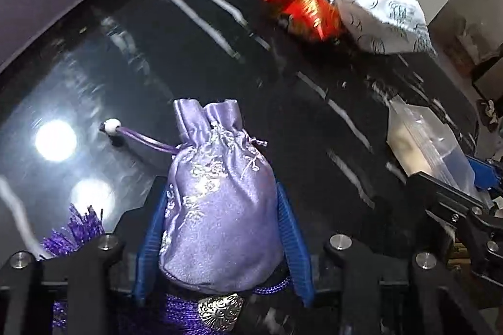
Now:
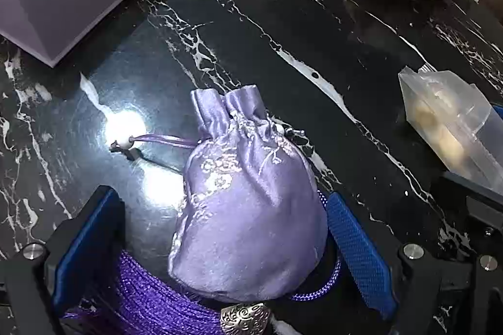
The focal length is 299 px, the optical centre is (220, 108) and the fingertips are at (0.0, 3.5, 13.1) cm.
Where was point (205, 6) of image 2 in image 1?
[112, 60]
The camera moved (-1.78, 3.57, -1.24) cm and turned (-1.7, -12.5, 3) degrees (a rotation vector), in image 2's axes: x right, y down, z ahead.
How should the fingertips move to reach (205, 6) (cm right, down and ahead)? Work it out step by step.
Same point in image 1: (112, 60)
Lens distortion: too large to triangulate
Depth: about 18.2 cm
Right of the camera: about -1.0 cm
Down from the camera: about -6.5 cm
From the fingertips = (right, down, depth) - fingertips = (-1.0, -6.5, 18.2) - (0.0, 3.5, 13.1) = (-1.0, -10.0, 5.1) cm
Would the fingertips close on that exact spot? no
